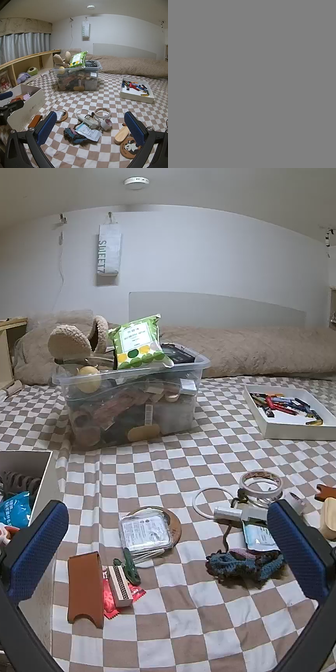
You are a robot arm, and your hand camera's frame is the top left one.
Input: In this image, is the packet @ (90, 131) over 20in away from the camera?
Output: no
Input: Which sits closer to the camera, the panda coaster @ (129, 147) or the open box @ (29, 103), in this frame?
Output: the panda coaster
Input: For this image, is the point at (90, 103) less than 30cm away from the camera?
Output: no
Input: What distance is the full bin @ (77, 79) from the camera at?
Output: around 61.5cm
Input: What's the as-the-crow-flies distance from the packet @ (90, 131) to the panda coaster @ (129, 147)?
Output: around 17.5cm
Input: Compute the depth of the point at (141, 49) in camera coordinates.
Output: around 99.4cm
